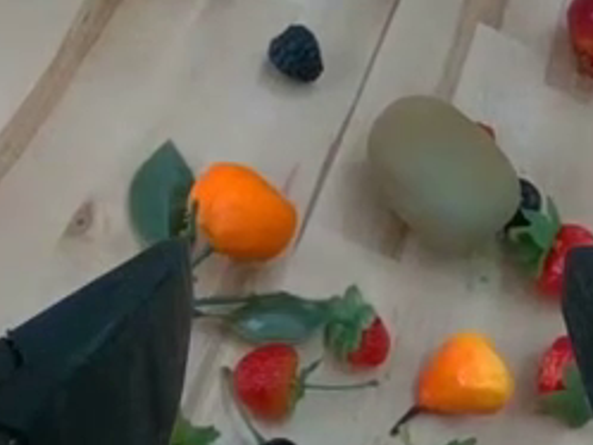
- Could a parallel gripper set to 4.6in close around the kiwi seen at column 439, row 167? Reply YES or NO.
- YES
